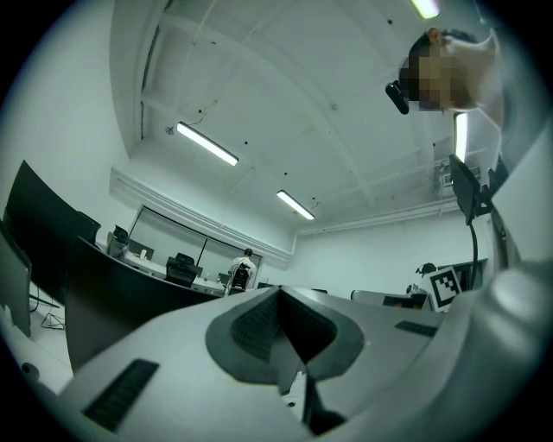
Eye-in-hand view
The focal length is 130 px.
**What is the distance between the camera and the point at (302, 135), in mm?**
It's 1933 mm away.

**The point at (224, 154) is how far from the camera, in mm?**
Roughly 1873 mm from the viewpoint.

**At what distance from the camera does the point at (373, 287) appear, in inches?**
86.7 in.

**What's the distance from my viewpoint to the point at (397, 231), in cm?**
228.7 cm, roughly.

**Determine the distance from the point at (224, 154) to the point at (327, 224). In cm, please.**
Somewhere around 301.7 cm.

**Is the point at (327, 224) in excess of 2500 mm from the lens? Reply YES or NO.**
YES

